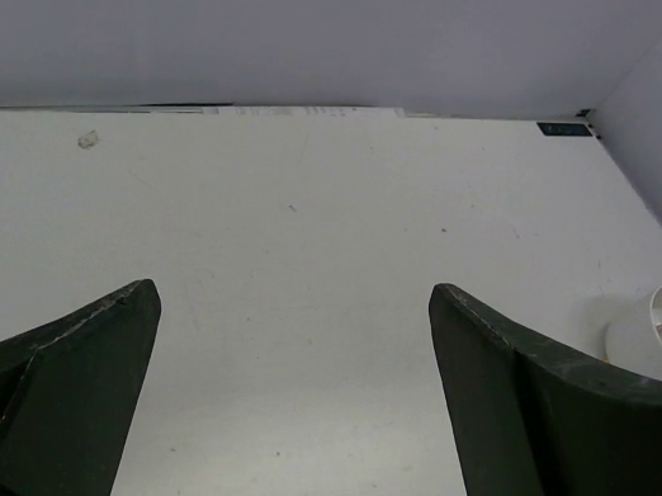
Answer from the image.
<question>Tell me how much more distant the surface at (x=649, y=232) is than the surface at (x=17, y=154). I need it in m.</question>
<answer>0.215</answer>
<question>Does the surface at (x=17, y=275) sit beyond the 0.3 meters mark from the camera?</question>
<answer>yes</answer>
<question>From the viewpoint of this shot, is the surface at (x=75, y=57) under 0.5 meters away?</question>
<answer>no</answer>
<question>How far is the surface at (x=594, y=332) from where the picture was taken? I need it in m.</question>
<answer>0.639</answer>
